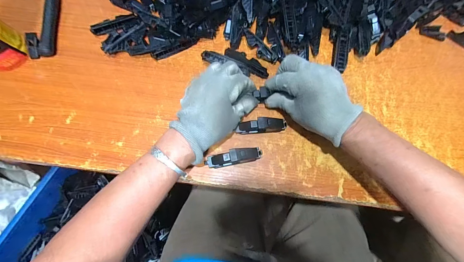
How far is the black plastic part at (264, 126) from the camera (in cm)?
33.9
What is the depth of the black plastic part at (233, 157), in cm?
32.6
